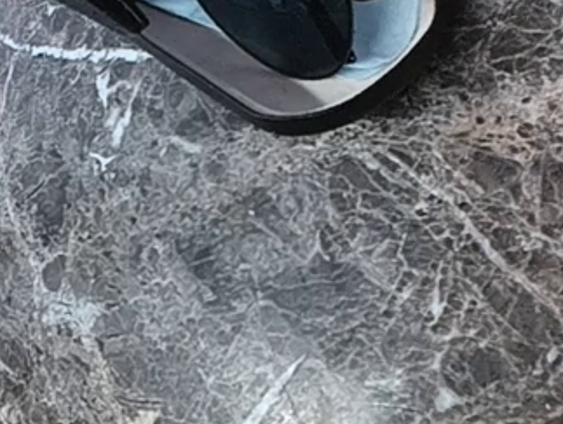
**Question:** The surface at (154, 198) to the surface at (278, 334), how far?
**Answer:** ~0.074 m

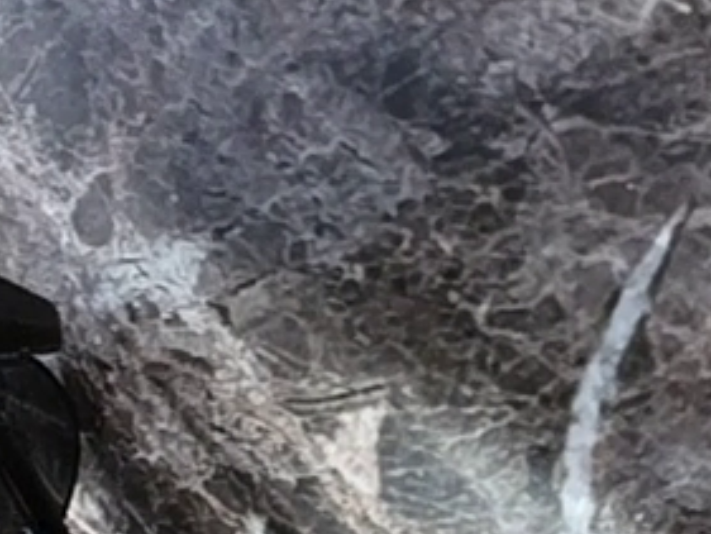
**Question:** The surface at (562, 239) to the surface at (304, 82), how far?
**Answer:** ~0.055 m

